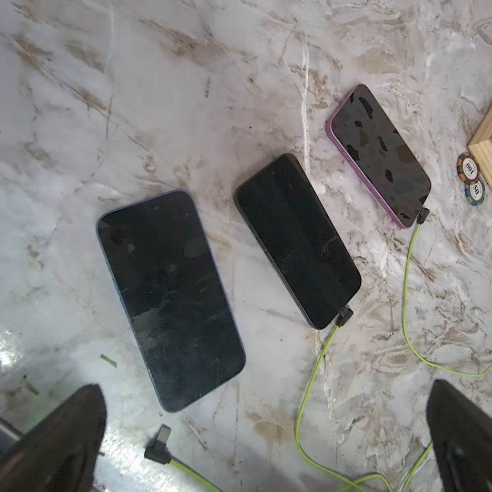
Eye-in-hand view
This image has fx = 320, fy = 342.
how far to the dark grey phone @ column 150, row 235 from the fingertips
Roughly is fine. 17 cm
